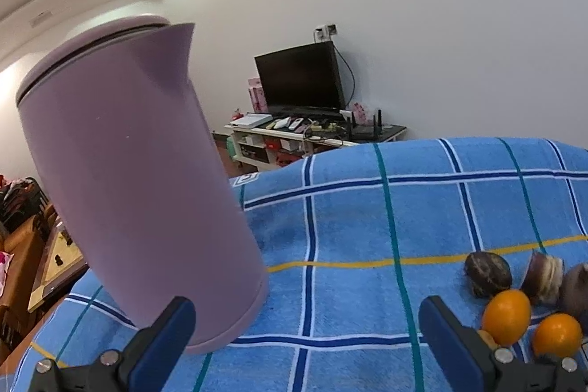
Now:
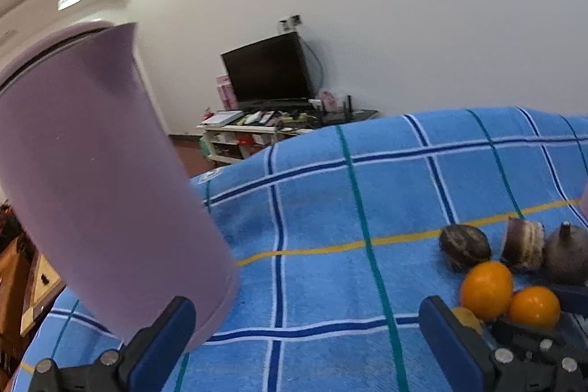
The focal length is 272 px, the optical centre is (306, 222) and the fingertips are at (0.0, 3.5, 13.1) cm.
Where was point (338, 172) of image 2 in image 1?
[374, 190]
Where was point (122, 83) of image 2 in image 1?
[176, 81]
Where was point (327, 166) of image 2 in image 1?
[364, 183]
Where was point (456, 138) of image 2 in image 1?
[487, 166]
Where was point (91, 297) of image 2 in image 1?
[115, 285]
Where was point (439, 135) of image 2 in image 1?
[472, 162]
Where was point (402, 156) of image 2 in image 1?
[435, 180]
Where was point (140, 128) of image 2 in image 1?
[188, 127]
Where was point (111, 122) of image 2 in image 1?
[162, 119]
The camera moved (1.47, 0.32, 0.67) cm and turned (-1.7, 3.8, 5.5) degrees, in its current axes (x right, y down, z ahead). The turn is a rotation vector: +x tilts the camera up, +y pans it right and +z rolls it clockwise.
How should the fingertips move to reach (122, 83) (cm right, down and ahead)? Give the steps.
In image 1: (176, 81)
Lens distortion: too large to triangulate
Estimated depth ≈ 11.2 cm
Right of the camera ≈ -10.3 cm
Down from the camera ≈ -7.8 cm
From the fingertips = (right, down, depth) − fingertips = (-10.3, -7.8, 11.2) − (0.0, 3.5, 13.1) = (-10.3, -11.3, -1.9) cm
Between the fingers? no
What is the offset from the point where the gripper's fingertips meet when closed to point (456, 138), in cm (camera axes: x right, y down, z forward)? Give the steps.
In image 1: (487, 166)
Lens distortion: too large to triangulate
Estimated depth ≈ 24.1 cm
Right of the camera ≈ 15.4 cm
Down from the camera ≈ -8.7 cm
From the fingertips = (right, down, depth) − fingertips = (15.4, -8.7, 24.1) − (0.0, 3.5, 13.1) = (15.4, -12.2, 11.0) cm
Between the fingers? no
